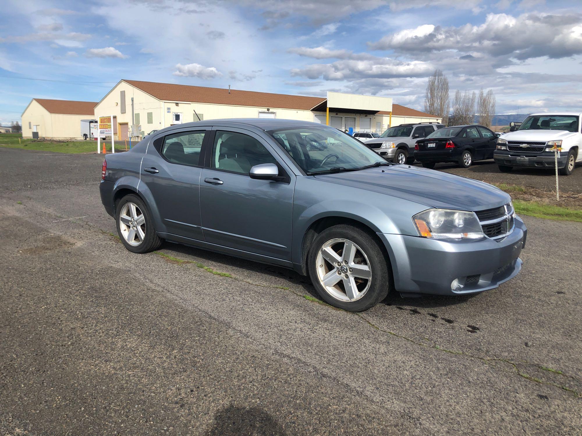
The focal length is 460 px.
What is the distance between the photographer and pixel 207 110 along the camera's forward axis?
4784 centimetres

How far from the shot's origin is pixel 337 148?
200 inches

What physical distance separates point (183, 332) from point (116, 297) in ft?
3.63

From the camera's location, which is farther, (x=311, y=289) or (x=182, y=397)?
(x=311, y=289)

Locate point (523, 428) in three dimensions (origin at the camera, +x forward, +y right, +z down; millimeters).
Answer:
(2492, 1249, 1131)

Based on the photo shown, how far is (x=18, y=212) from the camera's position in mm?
8656

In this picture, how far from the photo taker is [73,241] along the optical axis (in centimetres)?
655

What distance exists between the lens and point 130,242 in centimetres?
596

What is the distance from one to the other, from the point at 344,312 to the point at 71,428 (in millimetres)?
2277

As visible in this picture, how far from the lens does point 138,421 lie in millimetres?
2551

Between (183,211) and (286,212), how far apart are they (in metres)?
1.47

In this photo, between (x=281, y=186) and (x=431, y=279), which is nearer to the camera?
(x=431, y=279)

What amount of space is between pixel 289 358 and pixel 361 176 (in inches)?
75.3

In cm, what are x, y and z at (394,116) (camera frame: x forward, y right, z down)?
(6059, 1349, -1330)

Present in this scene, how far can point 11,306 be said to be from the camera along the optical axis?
13.7 ft

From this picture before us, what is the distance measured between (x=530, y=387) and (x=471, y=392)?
1.29 feet

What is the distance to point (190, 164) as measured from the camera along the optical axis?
5.20 m

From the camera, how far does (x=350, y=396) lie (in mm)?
2781

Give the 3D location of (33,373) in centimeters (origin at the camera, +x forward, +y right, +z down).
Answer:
(304, -168, 102)

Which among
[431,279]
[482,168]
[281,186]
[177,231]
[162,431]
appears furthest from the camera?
[482,168]

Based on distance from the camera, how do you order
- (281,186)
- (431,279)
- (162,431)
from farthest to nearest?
(281,186)
(431,279)
(162,431)

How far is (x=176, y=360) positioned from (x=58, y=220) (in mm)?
5798

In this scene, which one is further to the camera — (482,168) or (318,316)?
(482,168)
